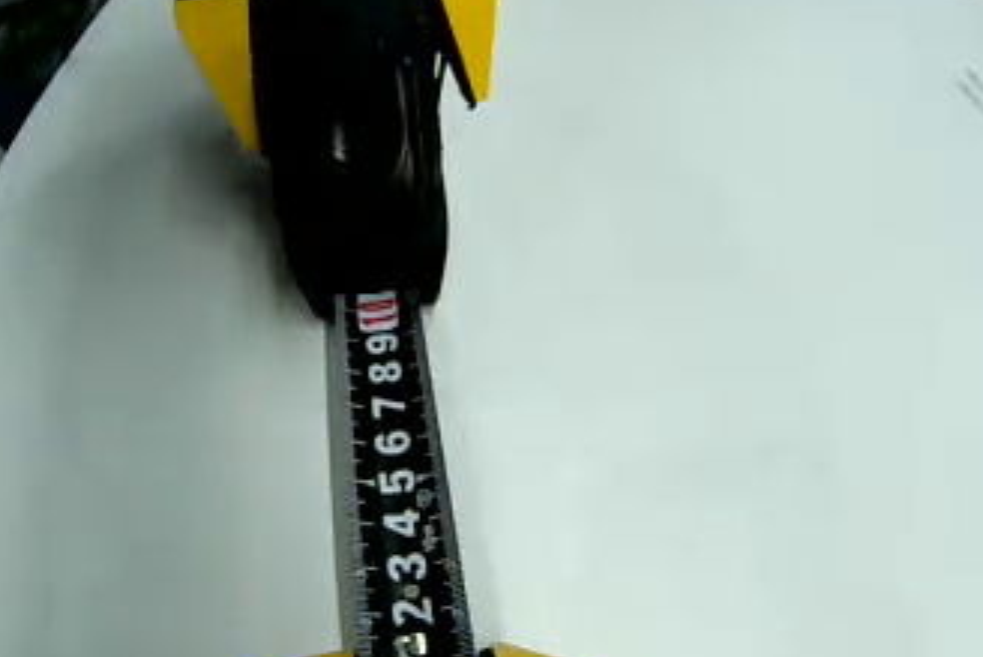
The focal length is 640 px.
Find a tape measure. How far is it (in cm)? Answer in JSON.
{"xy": [412, 640], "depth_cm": 11.3}
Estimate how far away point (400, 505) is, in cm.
13.3
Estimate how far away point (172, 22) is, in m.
0.339
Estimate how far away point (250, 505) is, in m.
0.146
